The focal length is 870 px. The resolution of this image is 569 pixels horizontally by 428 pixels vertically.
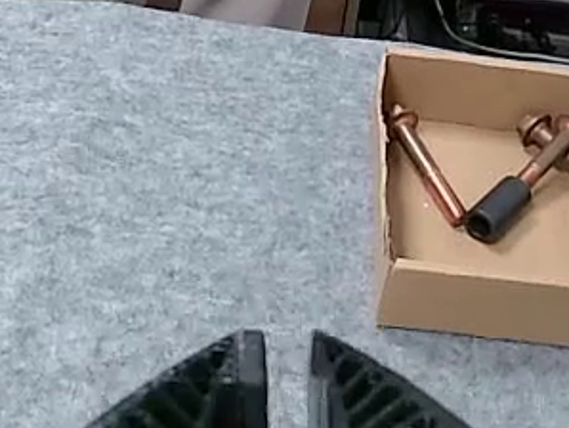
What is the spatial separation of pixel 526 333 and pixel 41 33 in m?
0.32

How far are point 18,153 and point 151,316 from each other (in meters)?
0.12

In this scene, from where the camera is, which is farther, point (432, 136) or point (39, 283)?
point (432, 136)

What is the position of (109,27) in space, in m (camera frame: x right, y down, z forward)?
(-0.102, -0.109, 0.508)

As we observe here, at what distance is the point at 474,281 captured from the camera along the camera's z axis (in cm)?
33.1

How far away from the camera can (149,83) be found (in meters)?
0.47

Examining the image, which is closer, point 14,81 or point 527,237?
point 527,237

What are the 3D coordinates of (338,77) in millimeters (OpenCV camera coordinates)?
(30, -76, 479)

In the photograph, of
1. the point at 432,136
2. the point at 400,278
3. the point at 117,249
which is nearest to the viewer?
the point at 400,278

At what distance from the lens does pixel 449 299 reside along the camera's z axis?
13.41 inches

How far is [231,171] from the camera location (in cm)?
42.6

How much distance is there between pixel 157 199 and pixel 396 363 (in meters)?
0.14

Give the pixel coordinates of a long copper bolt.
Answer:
(426, 161)

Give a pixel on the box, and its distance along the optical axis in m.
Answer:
[514, 308], 0.341 m

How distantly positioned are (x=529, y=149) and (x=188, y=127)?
0.579 ft

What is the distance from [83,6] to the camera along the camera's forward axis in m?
0.52

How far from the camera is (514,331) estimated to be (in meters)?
0.35

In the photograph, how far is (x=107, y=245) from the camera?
0.39 metres

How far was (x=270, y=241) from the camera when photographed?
1.293ft

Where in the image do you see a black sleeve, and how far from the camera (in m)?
[514, 192], 0.397 m
